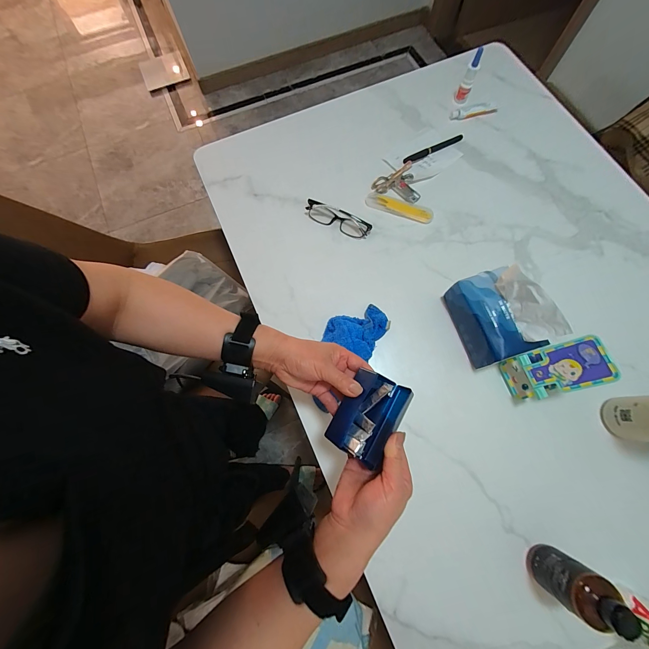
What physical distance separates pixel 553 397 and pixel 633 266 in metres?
0.310

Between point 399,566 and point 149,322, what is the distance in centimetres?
46.8

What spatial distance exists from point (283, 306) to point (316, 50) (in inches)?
75.83

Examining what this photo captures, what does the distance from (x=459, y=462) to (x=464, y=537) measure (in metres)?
0.100

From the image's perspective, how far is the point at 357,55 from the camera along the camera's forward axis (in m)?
1.779

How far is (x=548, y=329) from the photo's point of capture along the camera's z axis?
0.406m

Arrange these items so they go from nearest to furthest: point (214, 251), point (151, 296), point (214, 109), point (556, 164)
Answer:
1. point (151, 296)
2. point (556, 164)
3. point (214, 251)
4. point (214, 109)

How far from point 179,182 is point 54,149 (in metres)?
0.697

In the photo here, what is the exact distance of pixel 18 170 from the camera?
1542mm

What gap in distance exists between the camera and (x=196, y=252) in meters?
0.844

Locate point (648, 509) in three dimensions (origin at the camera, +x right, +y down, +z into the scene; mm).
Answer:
(479, 273, 429)

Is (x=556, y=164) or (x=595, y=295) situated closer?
(x=595, y=295)

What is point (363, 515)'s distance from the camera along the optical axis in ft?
0.900

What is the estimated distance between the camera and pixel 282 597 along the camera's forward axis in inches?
10.49

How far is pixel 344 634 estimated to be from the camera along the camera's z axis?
0.601 meters

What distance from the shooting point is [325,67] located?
1.760m

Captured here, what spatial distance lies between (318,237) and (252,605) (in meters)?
0.534

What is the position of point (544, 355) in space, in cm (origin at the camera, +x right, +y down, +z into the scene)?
(32.2, 4.5, 42.5)

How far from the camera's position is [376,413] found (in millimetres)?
325

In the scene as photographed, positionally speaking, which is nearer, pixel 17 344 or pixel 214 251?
pixel 17 344

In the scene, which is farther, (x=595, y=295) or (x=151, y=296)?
(x=595, y=295)

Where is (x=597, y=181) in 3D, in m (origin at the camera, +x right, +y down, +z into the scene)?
(0.553, -0.289, 0.587)

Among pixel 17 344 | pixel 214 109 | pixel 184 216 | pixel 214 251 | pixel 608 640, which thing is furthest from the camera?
pixel 214 109
